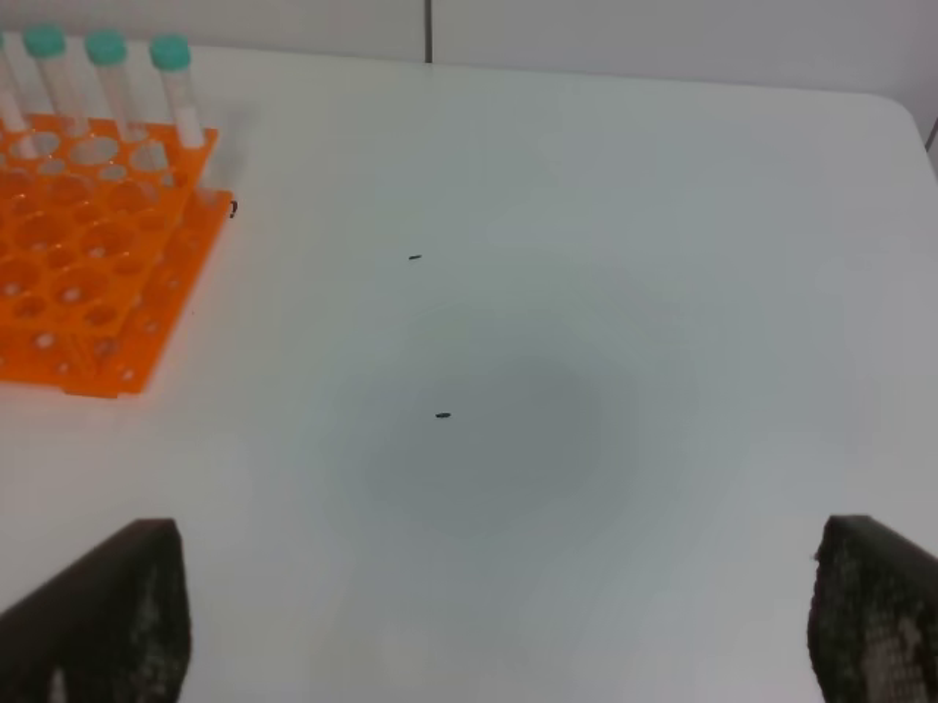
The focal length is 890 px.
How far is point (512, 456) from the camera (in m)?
0.47
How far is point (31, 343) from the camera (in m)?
0.49
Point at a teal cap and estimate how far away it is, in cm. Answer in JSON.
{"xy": [170, 54], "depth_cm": 50.9}
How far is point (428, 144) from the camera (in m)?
0.65
